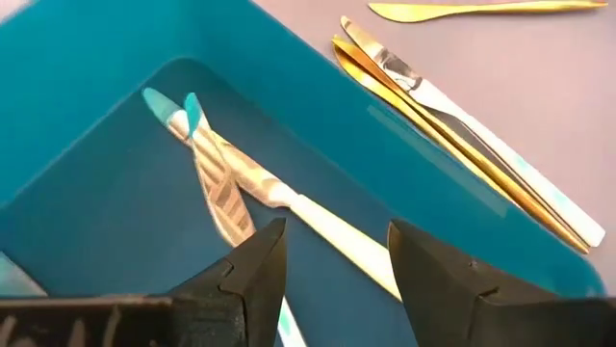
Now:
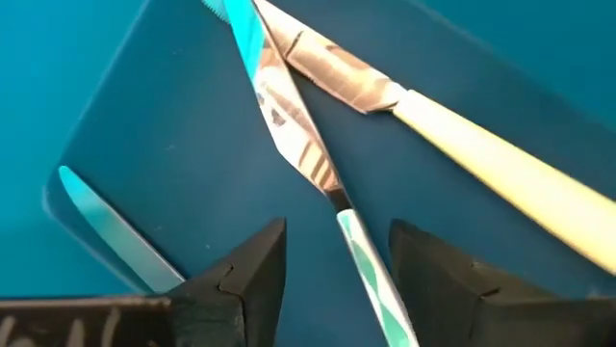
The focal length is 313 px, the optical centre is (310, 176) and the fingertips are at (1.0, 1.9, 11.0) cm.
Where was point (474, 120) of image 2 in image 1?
[340, 217]
